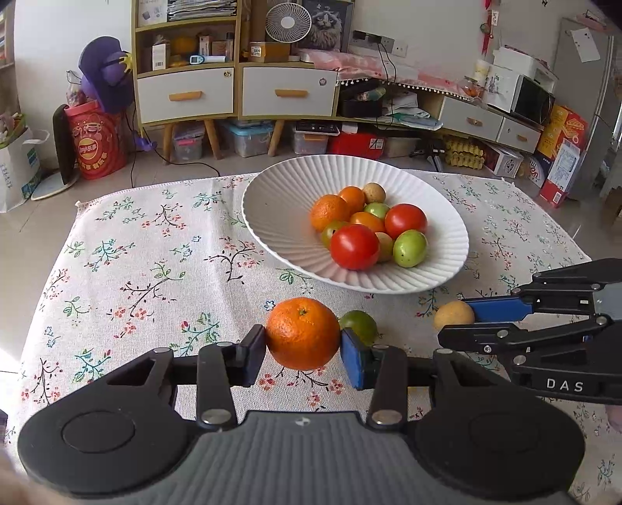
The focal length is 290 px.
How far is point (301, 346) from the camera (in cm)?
13.6
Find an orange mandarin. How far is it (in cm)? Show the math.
Position in the image: (302, 333)
Edges: (303, 297), (303, 370)
Size in the image = 370 - 297 = 73 px
Real size ≈ 3.8 cm
Distance = focal length * real size / size in the image = 290 * 3.8 / 73 = 15.1 cm
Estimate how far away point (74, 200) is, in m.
0.844
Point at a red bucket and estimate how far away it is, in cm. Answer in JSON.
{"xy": [95, 144], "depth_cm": 86.2}
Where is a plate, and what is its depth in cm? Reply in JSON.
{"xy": [280, 194], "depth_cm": 27.5}
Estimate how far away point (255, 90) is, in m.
0.898
